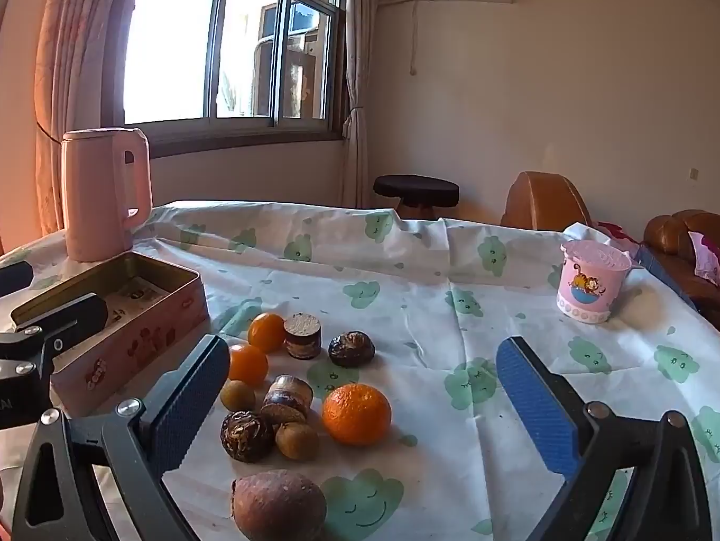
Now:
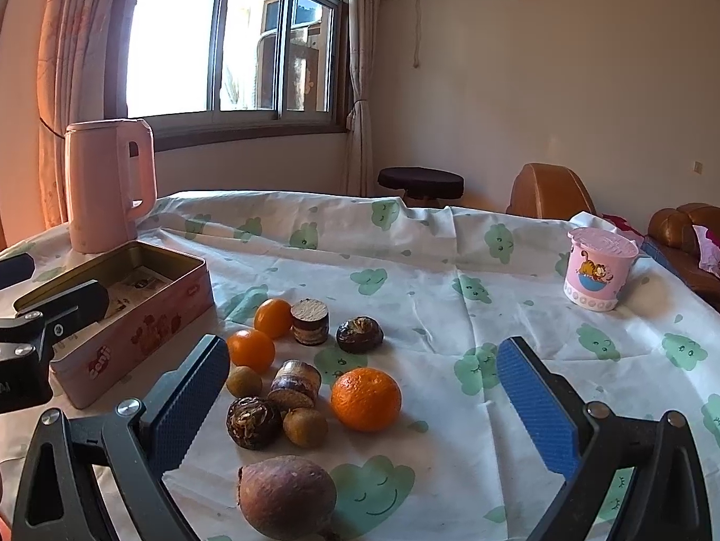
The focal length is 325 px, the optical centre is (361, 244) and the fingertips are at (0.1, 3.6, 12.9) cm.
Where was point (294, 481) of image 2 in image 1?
[286, 495]
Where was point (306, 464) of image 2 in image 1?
[298, 478]
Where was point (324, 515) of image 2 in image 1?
[315, 527]
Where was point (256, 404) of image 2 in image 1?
[249, 418]
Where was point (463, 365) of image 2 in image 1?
[454, 380]
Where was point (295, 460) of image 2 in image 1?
[287, 474]
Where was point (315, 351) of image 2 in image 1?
[308, 365]
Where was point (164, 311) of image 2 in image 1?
[159, 324]
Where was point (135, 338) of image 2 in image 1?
[131, 351]
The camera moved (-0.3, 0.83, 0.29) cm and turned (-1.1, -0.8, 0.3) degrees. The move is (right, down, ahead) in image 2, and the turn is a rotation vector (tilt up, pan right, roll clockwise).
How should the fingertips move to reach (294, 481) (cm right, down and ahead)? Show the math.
Same point in image 1: (286, 495)
Lens distortion: too large to triangulate
Depth by eye ≈ 11.5 cm
Right of the camera ≈ -3.0 cm
Down from the camera ≈ 10.6 cm
Offset = (right, down, depth) − fingertips = (-3.0, 10.6, 11.5) − (0.1, 3.6, 12.9) = (-3.1, 7.0, -1.4) cm
Between the fingers? no
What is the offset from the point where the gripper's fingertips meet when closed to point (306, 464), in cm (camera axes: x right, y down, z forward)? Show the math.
Same point in image 1: (298, 478)
Lens distortion: too large to triangulate
Depth by eye ≈ 12.7 cm
Right of the camera ≈ -2.6 cm
Down from the camera ≈ 10.4 cm
Offset = (right, down, depth) − fingertips = (-2.6, 10.4, 12.7) − (0.1, 3.6, 12.9) = (-2.7, 6.8, -0.2) cm
Between the fingers? no
